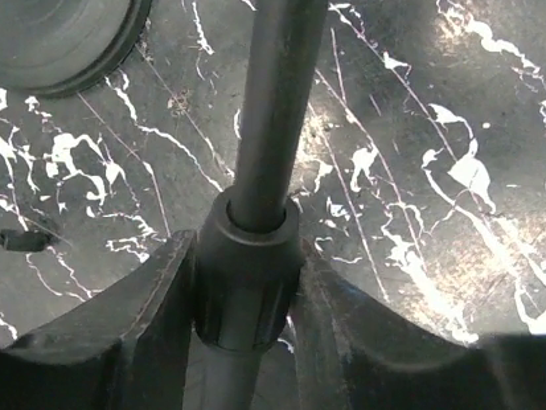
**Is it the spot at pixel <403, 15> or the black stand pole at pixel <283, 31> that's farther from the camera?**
the spot at pixel <403, 15>

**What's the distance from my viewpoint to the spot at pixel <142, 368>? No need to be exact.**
about 7 cm

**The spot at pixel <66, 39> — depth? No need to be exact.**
about 24 cm

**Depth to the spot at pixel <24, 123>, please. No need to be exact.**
about 27 cm

